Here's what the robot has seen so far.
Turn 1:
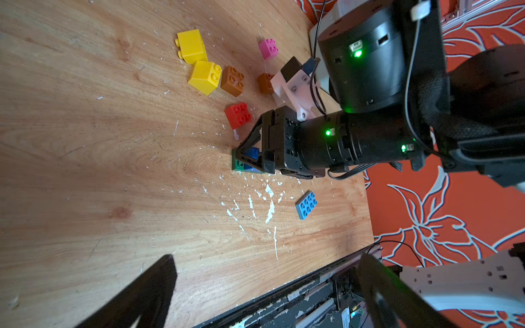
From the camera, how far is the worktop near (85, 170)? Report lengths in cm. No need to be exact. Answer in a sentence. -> The camera is 17 cm from the worktop near (85, 170).
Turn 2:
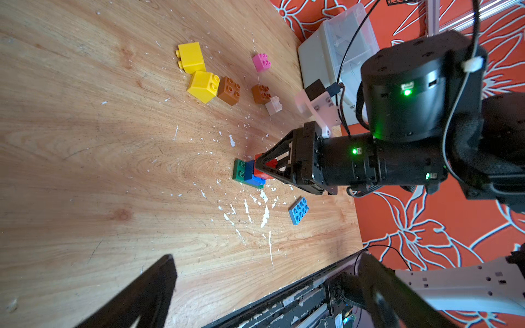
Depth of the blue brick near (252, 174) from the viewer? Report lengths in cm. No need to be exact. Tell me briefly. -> Around 31 cm.
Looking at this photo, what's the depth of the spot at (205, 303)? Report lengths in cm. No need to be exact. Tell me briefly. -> Maybe 22 cm.
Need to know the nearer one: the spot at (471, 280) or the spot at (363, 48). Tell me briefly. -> The spot at (471, 280).
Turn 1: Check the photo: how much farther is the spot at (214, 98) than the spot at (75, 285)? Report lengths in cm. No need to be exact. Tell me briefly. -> Around 13 cm, I think.
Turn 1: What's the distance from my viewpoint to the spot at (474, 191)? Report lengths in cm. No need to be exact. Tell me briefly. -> Maybe 56 cm.
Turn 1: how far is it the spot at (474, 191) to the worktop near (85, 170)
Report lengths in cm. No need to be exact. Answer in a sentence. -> I'd say 90 cm.
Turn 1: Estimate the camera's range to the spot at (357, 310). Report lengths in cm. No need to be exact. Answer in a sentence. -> I'd estimate 48 cm.
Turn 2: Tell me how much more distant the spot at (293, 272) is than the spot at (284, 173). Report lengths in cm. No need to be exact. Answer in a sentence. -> The spot at (293, 272) is farther by 10 cm.
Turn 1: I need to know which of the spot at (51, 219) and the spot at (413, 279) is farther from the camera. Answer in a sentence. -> I think the spot at (413, 279).
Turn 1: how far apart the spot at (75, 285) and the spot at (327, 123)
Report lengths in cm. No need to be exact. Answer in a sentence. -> I'd say 26 cm.
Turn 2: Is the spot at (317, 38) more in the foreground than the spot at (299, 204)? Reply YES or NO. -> NO.
